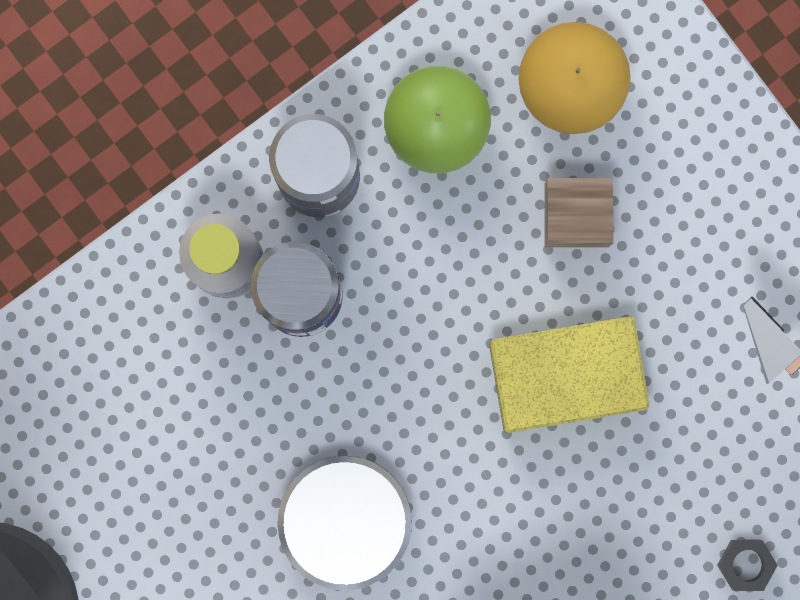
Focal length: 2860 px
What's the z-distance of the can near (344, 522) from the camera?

1.81 m.

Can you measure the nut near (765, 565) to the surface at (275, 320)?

0.36 m.

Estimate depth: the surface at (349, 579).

1.80 m.

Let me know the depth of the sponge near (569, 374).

1.81 m.

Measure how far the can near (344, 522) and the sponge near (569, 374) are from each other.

0.17 m.

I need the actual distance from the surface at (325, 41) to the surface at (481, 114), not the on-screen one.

0.83 m.

